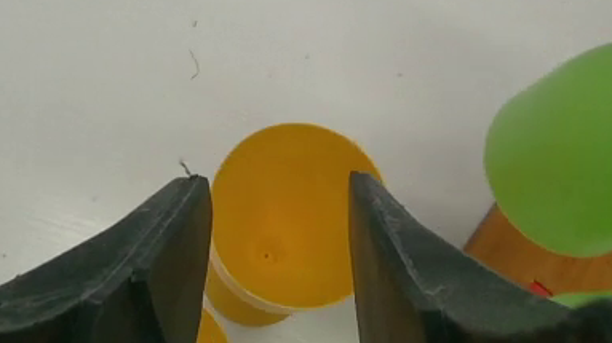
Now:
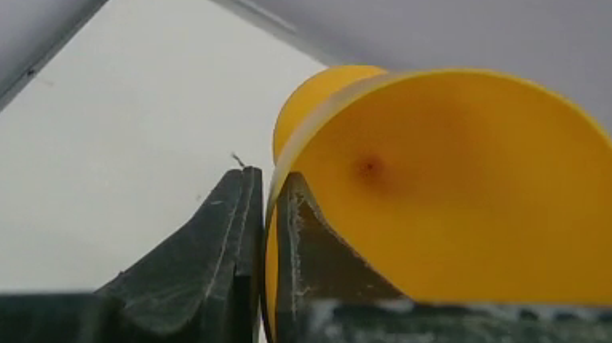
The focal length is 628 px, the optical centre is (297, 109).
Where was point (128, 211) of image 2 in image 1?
[113, 54]
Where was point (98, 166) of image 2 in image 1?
[68, 7]
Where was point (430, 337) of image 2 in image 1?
on the gripper
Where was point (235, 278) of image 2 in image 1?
on the gripper
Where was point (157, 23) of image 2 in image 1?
out of view
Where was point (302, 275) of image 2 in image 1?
on the gripper
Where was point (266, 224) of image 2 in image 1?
on the gripper
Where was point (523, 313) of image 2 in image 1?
on the gripper
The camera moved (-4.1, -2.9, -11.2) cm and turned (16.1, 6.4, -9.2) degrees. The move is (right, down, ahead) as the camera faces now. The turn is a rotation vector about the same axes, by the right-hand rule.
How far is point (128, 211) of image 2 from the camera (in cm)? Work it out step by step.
In image 1: (113, 54)
Lens distortion: small
With the camera's turn undone = (113, 54) rotated by (-16.1, -6.4, 9.2) degrees = (29, 197)
Parallax in x = 29 − 128 = -99 px
Pixels from centre = 29 − 297 = -268 px
Depth = (focal length × move right − pixels from centre × move ahead) / parallax = (628 × (-4.1) − (-268) × (-11.2)) / (-99) = (-2574.8 − 3001.6) / (-99) = -5576.4 / (-99) = 56.3 cm
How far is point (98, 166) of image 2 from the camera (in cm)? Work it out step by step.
In image 1: (68, 7)
Lens distortion: small
With the camera's turn undone = (68, 7) rotated by (-16.1, -6.4, 9.2) degrees = (-5, 141)
Parallax in x = -5 − 98 = -103 px
Pixels from centre = -5 − 297 = -302 px
Depth = (focal length × move right − pixels from centre × move ahead) / parallax = (628 × (-4.1) − (-302) × (-11.2)) / (-103) = (-2574.8 − 3382.4) / (-103) = -5957.2 / (-103) = 57.8 cm
